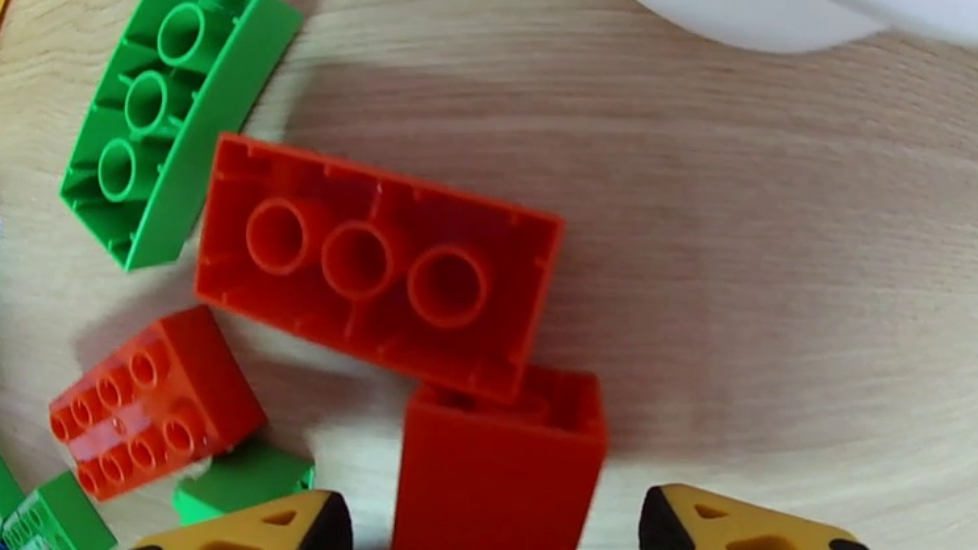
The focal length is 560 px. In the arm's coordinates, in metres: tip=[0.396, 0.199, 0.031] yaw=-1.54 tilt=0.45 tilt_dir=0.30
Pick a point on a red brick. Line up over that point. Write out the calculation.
Red brick: pixel (495, 500)
Going straight down, the gripper lands at: (499, 520)
Gap right in the image ≈ 0.000 m
Gap up in the image ≈ 0.009 m
Image right, in the arm's axes = (cos(yaw), sin(yaw)) = (cos(-1.54), sin(-1.54)) = (0.031, -1.000)
Image up, in the arm's axes = (-sin(yaw), cos(yaw)) = (1.000, 0.031)
Move = gap right × image right + gap up × image up = 0.000 × (0.031, -1.000) + 0.009 × (1.000, 0.031) = (0.009, 0.000) m
Goal = tip + move = (0.396, 0.199) + (0.009, 0.000) = (0.405, 0.199) m
Length of the move = √(0.009² + 0.000²) = 0.009 m
Lined up already (within 0.02 m)? 0.009 < 0.02, so yes
